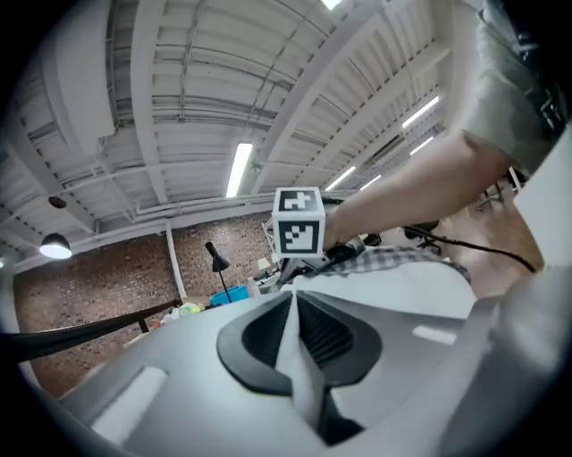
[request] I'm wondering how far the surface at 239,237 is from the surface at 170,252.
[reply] 147.8 cm
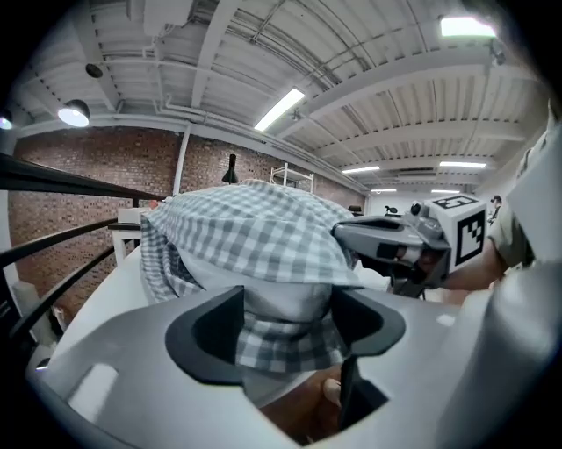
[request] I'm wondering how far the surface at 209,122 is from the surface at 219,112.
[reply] 43.6 cm
